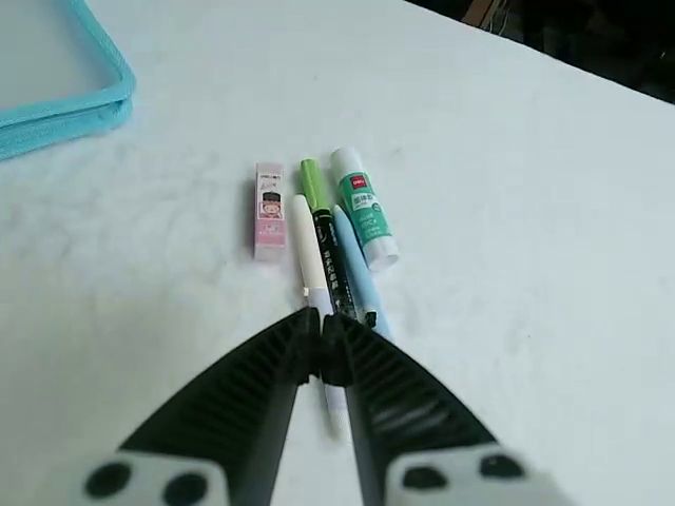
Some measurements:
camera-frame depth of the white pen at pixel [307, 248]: 266 millimetres
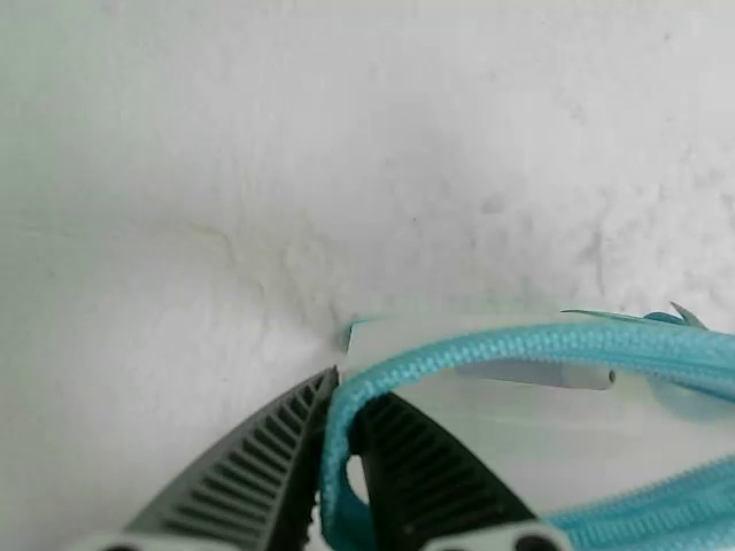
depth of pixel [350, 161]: 302 millimetres
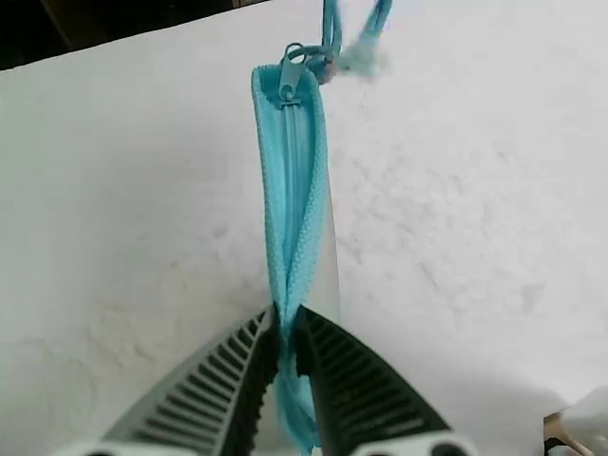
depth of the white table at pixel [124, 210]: 380 millimetres
